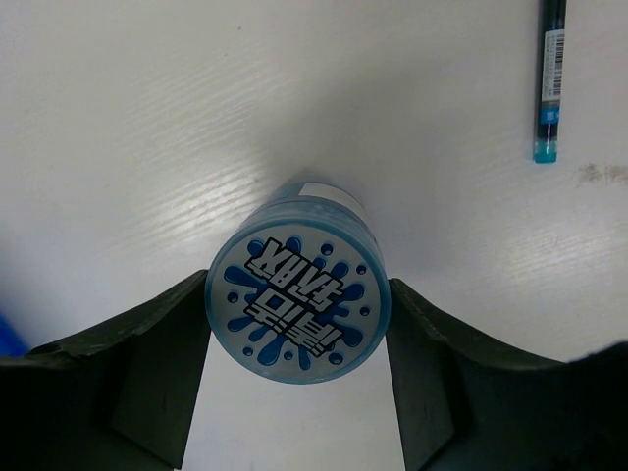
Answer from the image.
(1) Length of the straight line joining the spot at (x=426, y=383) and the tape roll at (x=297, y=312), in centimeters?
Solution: 5.0
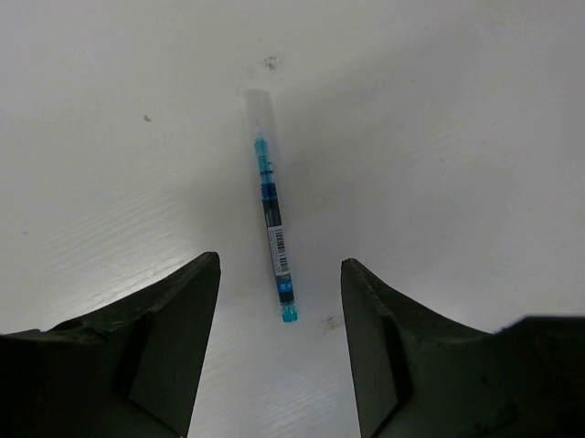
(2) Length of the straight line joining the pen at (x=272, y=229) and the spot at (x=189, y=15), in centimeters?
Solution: 13.8
